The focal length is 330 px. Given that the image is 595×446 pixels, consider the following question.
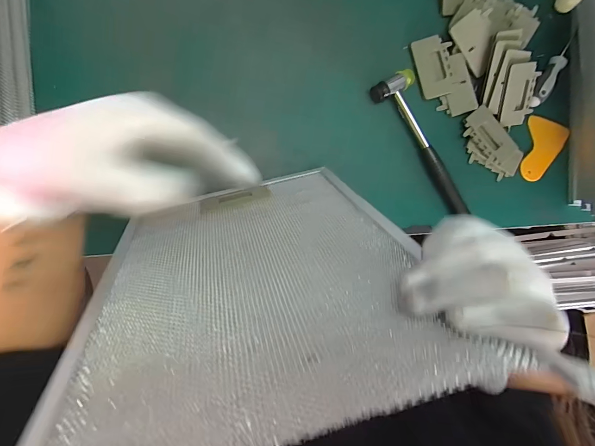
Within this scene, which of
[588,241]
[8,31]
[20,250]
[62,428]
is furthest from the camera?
[588,241]

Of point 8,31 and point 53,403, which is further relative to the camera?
point 8,31

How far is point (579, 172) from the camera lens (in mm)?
499

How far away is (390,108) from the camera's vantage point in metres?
0.48

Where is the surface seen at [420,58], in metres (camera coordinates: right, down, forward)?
(0.177, -0.237, 0.482)

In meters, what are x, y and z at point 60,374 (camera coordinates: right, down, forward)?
(-0.137, 0.088, 0.190)

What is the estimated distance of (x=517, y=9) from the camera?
19.20 inches

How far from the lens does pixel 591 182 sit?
47.1 cm

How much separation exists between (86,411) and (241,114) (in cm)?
36.7

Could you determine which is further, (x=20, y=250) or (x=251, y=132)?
(x=251, y=132)

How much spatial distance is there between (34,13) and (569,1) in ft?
1.78

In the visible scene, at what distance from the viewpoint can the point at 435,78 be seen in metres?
0.48

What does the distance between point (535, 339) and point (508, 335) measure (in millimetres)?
11

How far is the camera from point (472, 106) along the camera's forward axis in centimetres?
48.9

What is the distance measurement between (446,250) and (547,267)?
2.565 feet

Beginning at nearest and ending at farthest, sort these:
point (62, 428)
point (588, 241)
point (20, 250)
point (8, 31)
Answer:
point (62, 428) < point (20, 250) < point (8, 31) < point (588, 241)

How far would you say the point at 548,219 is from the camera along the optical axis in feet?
1.73

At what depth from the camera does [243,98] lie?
445mm

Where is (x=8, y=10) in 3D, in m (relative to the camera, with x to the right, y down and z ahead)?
(-0.335, -0.246, 0.377)

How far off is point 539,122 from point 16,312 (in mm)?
665

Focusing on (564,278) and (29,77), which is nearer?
(29,77)

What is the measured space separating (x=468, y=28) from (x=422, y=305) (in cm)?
45.7

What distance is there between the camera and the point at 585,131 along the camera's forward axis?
485 mm
